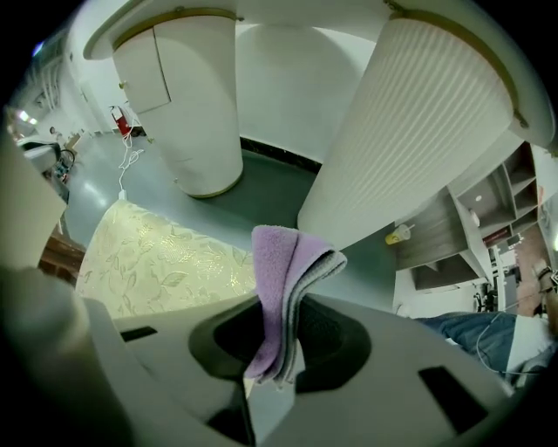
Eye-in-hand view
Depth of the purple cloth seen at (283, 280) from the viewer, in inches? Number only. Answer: 3.3
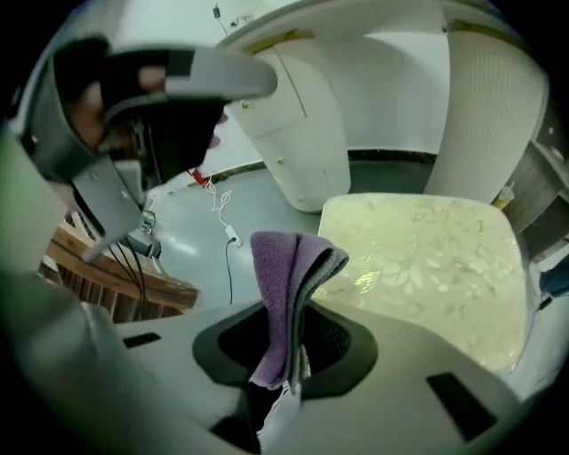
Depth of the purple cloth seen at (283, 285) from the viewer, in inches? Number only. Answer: 3.3
